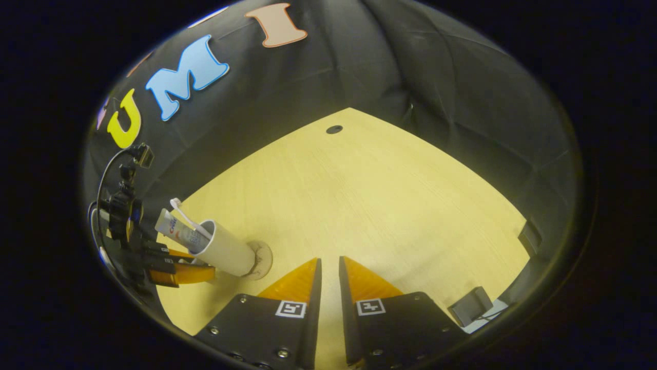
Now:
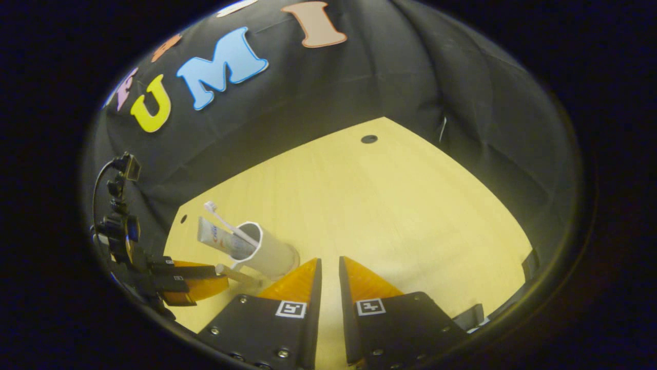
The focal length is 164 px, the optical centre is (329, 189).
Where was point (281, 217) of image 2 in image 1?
[253, 218]
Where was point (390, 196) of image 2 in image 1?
[361, 183]
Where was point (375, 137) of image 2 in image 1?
[341, 127]
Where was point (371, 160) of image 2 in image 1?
[339, 149]
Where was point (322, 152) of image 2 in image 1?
[288, 149]
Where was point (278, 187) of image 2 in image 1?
[248, 188]
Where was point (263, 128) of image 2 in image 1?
[228, 131]
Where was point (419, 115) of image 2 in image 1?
[385, 103]
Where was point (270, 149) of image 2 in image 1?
[238, 152]
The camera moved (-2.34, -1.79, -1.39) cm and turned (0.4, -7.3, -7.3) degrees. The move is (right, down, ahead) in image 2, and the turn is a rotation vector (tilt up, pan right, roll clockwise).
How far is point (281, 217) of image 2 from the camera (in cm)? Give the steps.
Same point in image 1: (253, 218)
Lens distortion: too large to triangulate
Depth by eye ~ 38.1 cm
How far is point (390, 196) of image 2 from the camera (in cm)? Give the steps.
Same point in image 1: (361, 183)
Lens distortion: small
Corrected for the turn = (361, 183) rotated by (-0.4, 7.3, 7.3) degrees = (384, 190)
Disparity in x = 384 - 390 = -6 px, too small to triangulate
Depth by eye ~ 32.4 cm
